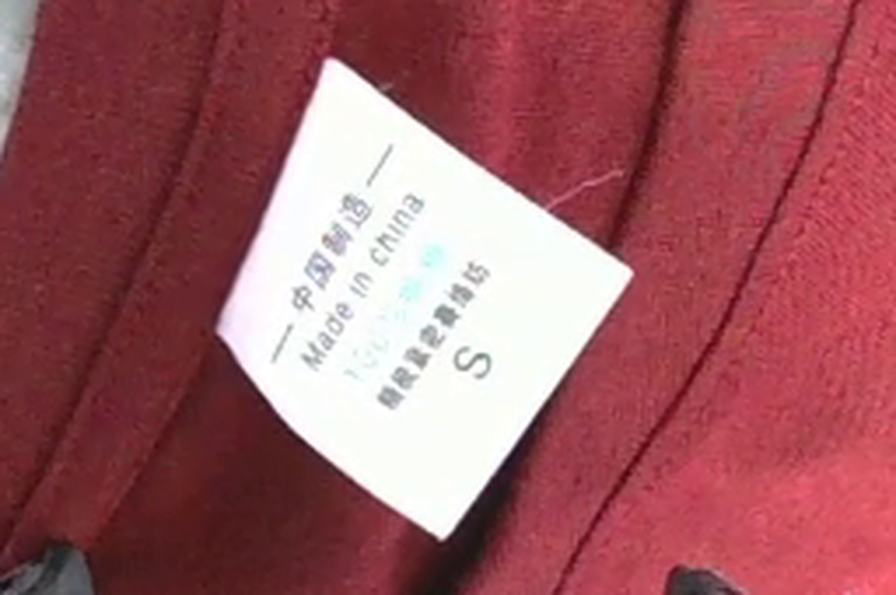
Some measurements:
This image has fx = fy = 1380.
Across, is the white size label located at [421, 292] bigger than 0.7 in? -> yep
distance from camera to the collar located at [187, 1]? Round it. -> 5 in
